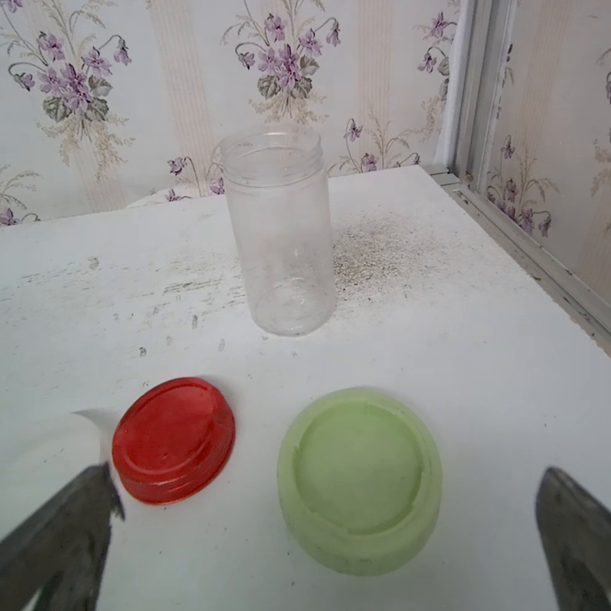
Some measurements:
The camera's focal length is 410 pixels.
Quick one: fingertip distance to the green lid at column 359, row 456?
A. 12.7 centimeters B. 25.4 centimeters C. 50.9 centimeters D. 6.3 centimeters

A

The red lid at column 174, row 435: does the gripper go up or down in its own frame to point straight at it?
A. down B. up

A

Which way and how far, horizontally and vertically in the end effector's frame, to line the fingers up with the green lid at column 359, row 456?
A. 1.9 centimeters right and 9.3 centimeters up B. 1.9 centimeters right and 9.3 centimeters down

B

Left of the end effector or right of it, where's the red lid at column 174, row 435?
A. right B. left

B

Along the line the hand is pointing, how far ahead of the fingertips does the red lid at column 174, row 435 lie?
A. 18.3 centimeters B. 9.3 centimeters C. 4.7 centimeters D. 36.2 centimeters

B

